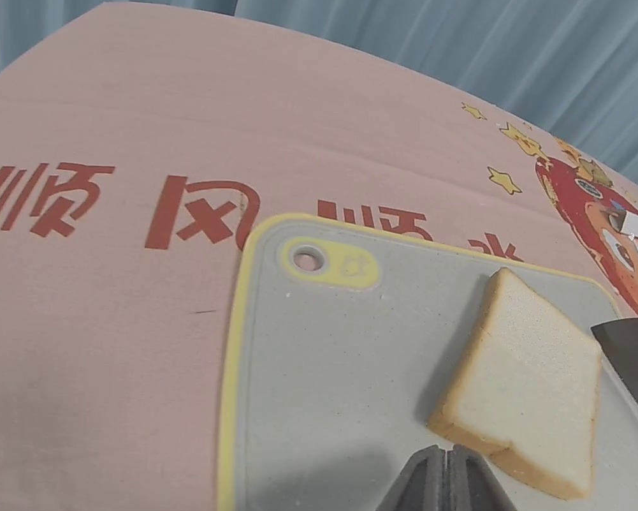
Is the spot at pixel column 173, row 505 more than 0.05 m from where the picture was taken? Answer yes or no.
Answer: yes
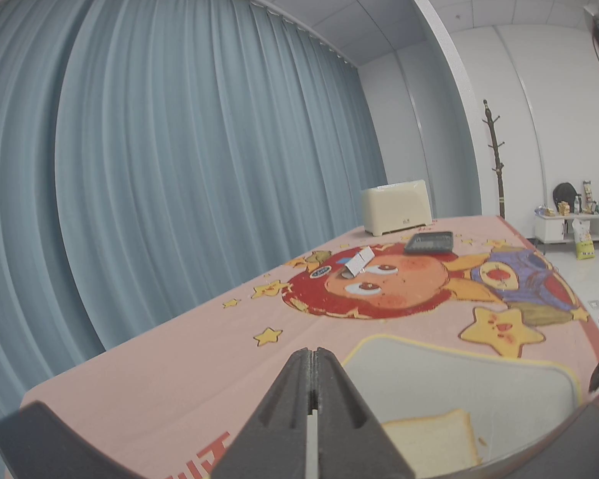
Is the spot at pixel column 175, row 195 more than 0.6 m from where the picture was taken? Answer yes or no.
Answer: yes
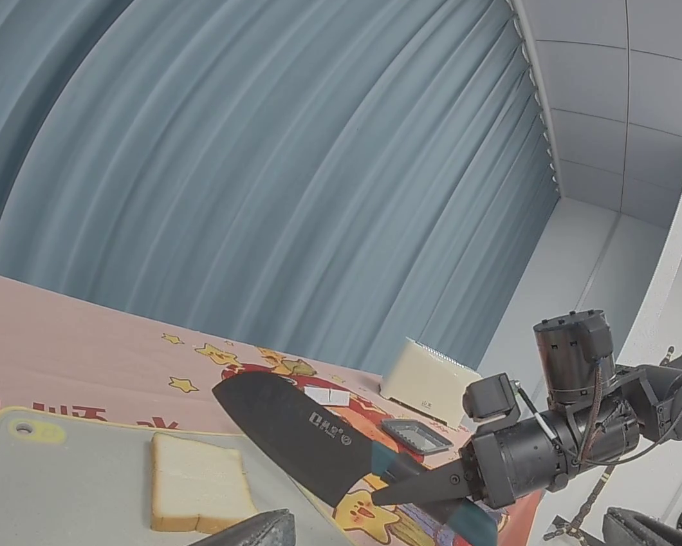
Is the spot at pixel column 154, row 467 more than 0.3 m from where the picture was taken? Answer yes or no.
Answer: no
